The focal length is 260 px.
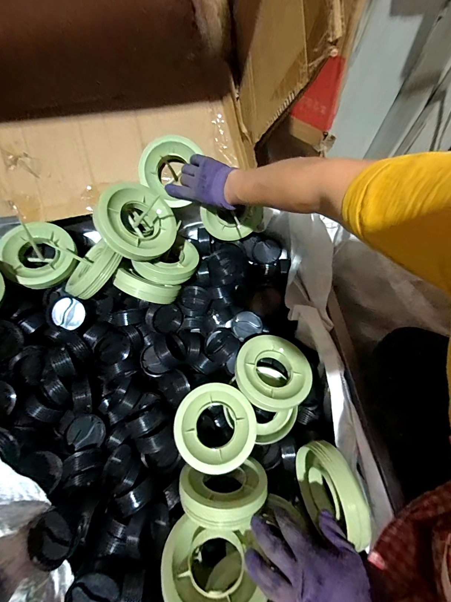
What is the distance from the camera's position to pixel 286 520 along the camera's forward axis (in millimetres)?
360

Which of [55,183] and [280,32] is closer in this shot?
[280,32]

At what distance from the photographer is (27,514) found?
39.0 cm

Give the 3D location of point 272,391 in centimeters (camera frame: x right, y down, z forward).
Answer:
(8.1, 15.4, 45.3)

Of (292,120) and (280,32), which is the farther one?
(292,120)

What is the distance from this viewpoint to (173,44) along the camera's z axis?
53.6cm

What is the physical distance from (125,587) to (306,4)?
73.6 centimetres

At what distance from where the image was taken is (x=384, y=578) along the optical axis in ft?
1.128

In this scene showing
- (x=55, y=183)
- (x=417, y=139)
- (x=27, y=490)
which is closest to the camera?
(x=27, y=490)

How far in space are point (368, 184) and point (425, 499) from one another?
0.384 m

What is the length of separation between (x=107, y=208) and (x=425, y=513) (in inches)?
24.15

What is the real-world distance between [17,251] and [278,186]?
0.495 m

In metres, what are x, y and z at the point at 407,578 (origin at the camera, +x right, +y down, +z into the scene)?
(0.231, 0.352, 0.336)

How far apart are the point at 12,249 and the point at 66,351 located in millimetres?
230

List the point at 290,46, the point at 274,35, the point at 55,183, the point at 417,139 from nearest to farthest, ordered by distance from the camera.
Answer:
1. the point at 290,46
2. the point at 274,35
3. the point at 417,139
4. the point at 55,183

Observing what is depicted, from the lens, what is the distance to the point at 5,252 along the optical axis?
50.4 cm

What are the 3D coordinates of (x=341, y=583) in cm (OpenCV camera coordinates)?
(13.2, 32.1, 30.1)

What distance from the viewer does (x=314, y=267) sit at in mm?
522

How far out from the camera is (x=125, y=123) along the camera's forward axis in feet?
1.739

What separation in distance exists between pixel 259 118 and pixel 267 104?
0.040m

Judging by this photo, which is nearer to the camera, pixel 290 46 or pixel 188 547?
pixel 290 46

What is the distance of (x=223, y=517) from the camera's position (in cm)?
36.1

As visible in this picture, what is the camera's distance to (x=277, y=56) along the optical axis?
34.9 centimetres
